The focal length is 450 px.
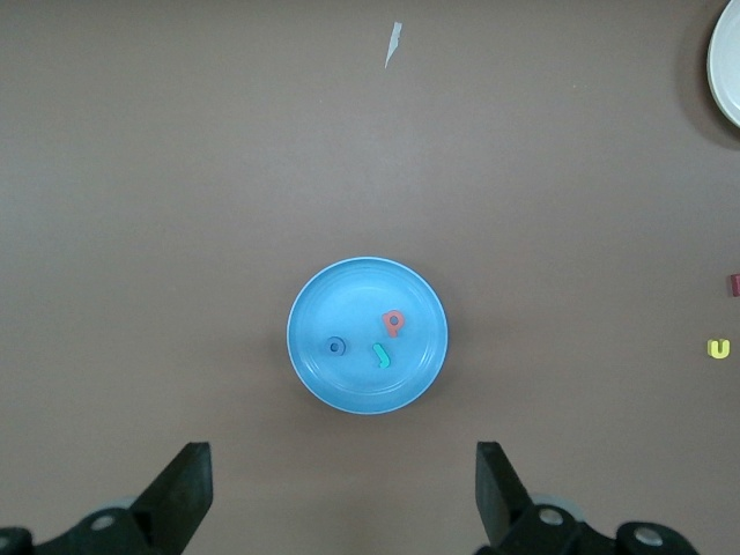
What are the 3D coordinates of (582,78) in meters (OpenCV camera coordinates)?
(0.254, -0.249, 0.541)

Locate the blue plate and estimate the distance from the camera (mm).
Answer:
(360, 295), 564 mm

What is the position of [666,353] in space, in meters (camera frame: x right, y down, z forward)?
(0.379, 0.091, 0.575)

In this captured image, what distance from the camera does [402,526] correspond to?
0.60m

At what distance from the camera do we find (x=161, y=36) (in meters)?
0.54

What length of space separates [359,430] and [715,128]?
58.5cm

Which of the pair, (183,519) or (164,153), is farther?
(164,153)

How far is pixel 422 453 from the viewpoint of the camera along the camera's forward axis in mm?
589

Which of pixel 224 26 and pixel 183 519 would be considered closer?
pixel 183 519

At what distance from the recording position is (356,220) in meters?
0.56

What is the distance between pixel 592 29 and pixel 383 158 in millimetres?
295

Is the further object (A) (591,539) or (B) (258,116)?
(B) (258,116)

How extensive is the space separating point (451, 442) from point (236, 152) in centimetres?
46.1

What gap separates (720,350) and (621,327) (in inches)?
5.18

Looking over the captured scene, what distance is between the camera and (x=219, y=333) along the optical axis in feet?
1.88

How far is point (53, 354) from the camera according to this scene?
57.8 centimetres

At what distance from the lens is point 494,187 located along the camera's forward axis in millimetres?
555

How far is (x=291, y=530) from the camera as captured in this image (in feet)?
1.97
